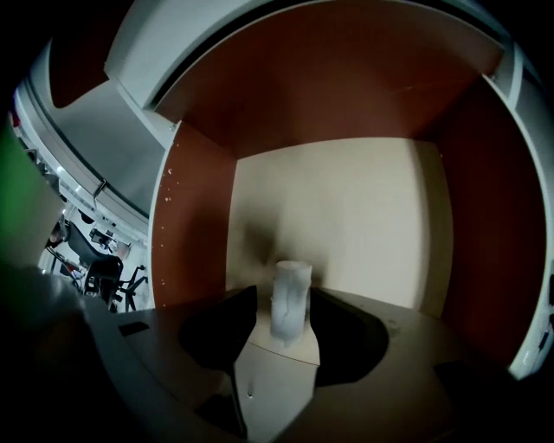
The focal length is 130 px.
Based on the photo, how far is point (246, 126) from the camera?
0.421ft

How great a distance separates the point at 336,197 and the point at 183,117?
196 millimetres

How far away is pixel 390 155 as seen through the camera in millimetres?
123

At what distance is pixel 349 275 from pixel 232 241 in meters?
0.151

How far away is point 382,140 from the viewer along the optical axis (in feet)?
0.416

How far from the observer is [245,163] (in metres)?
0.183

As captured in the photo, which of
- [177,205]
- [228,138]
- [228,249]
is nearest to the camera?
[177,205]

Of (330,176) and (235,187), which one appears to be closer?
(330,176)

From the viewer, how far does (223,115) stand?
0.109 metres

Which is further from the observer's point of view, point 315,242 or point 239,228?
point 239,228

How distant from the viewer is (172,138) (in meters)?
0.098

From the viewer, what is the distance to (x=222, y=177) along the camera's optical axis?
16.5 cm

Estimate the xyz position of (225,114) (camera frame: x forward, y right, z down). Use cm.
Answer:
(10.8, -5.5, -11.3)

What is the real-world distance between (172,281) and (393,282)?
0.767ft

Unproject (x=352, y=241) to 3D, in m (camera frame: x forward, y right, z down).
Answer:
(0.133, 0.082, 0.022)

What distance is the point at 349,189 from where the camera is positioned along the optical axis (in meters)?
0.140

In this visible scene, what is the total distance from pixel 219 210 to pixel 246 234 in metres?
0.047

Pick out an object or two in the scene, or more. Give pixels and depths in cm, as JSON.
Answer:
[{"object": "open desk drawer", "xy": [347, 208], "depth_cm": 13.9}]
